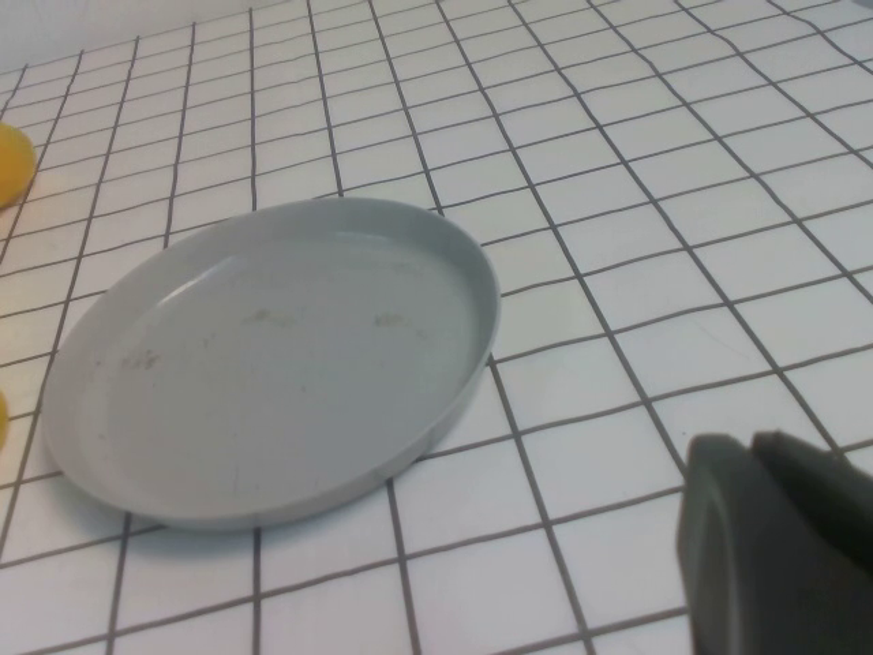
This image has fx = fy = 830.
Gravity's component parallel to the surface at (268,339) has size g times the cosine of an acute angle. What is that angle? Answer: 89°
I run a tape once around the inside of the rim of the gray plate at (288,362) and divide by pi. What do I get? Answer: 181 mm
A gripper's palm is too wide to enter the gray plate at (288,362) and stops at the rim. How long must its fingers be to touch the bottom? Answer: 15 mm
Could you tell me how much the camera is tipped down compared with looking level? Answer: 40°
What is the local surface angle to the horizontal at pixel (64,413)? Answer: 51°
